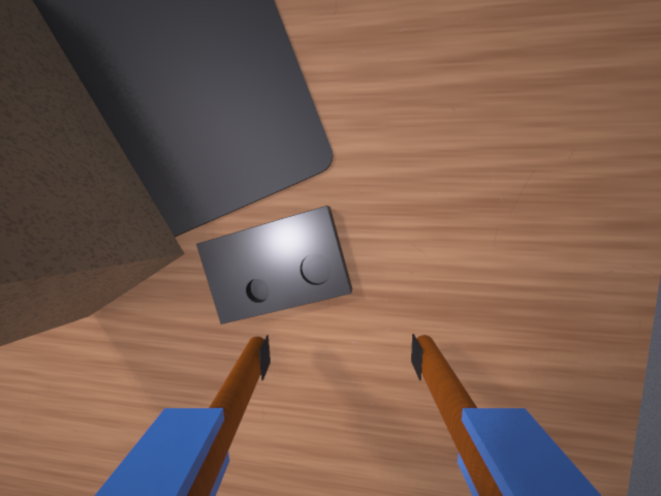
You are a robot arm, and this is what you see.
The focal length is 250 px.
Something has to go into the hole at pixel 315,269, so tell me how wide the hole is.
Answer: 0.02 m.
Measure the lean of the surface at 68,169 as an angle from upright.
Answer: 0 deg.
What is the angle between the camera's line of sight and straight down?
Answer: 9 deg.
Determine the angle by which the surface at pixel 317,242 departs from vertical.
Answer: 90 deg.
